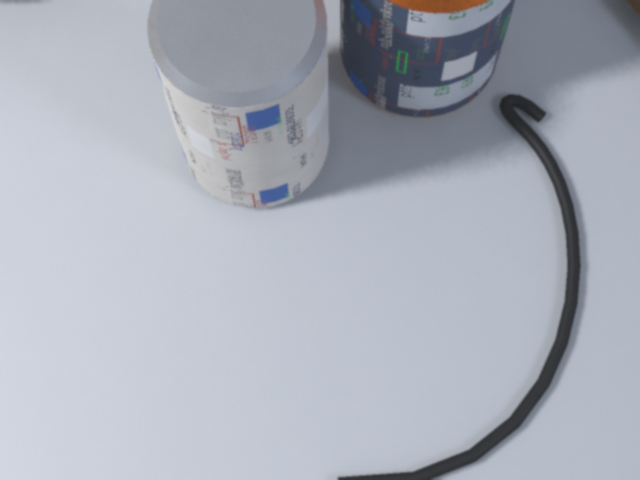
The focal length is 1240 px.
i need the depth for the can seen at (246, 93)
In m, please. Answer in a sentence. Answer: The depth is 0.443 m.
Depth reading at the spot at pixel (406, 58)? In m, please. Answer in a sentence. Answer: It's roughly 0.510 m from the lens.
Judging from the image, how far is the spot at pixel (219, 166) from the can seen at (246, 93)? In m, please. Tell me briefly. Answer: About 0.071 m apart.
